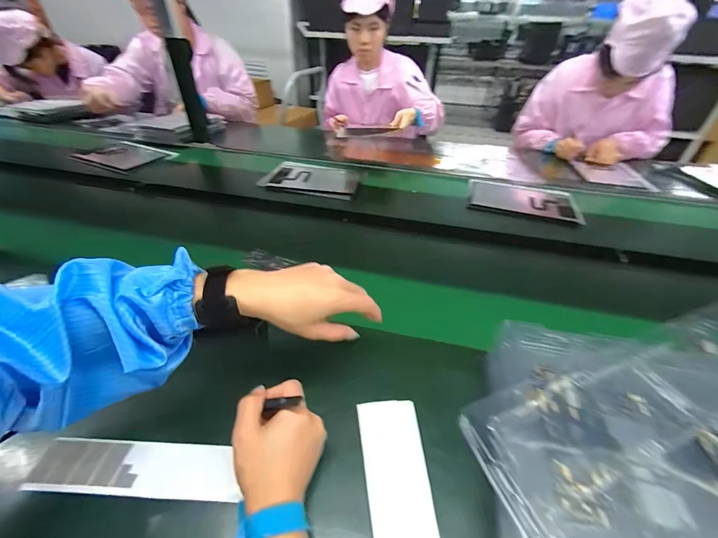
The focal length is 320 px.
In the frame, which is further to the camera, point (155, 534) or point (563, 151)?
point (563, 151)

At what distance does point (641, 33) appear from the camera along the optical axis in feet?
2.897

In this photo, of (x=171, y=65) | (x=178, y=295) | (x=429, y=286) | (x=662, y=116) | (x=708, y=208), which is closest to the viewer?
(x=178, y=295)

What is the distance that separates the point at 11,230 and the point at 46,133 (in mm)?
900

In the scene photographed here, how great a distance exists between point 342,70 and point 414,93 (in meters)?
0.322

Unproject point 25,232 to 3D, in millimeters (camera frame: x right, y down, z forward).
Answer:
(-789, -85, 748)

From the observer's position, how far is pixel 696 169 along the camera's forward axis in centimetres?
104.8

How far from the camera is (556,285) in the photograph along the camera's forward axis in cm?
72.3

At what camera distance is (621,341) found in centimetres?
34.9

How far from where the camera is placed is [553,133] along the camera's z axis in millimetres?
1224

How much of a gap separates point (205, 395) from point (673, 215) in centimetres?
113.5

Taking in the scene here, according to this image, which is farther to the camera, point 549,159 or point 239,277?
point 549,159

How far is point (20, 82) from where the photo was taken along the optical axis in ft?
5.416

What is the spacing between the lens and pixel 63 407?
0.285 m

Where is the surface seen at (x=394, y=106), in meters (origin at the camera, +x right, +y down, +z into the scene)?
(0.148, -0.676, 1.315)

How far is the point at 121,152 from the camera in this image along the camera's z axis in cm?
109.8

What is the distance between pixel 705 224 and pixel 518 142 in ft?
2.203

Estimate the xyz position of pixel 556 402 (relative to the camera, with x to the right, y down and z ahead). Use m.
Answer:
(0.196, 0.132, 0.313)

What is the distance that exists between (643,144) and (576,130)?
221 mm

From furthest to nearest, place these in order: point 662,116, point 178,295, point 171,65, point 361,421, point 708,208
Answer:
point 171,65 → point 662,116 → point 708,208 → point 361,421 → point 178,295

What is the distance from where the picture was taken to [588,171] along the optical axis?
1.098m

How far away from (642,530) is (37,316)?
0.503 meters

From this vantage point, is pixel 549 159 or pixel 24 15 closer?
pixel 549 159
